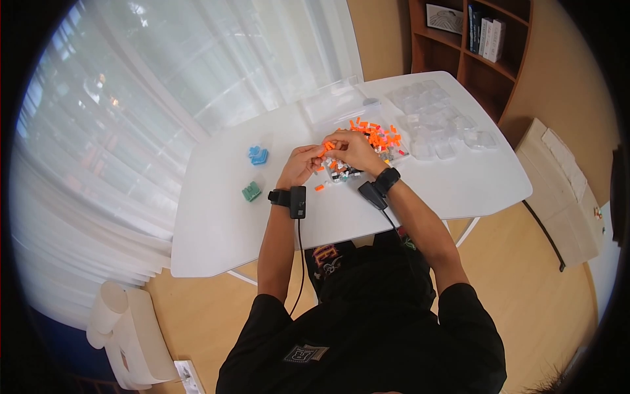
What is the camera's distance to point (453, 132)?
461 millimetres

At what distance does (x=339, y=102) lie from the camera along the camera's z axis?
0.673m

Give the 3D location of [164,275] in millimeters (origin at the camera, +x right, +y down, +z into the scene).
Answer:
(-1411, 731, 1328)

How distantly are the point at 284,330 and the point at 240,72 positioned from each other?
7.606 ft

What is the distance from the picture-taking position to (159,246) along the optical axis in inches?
58.98

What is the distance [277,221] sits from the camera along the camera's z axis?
0.435m

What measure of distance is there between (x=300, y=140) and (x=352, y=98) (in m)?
0.271

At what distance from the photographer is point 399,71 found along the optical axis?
123.5cm

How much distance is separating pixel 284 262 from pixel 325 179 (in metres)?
0.230

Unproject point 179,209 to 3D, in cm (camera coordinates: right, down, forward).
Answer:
(-51.8, 5.2, 62.4)

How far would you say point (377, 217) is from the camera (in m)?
0.448

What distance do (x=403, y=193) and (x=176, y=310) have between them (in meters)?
1.861

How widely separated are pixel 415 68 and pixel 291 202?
4.847 feet

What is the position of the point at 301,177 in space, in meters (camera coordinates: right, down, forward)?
(-0.040, -0.042, 0.470)

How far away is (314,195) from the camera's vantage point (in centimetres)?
51.1

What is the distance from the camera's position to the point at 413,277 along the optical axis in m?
0.442

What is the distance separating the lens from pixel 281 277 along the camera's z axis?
1.344ft

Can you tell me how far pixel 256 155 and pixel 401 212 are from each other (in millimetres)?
450
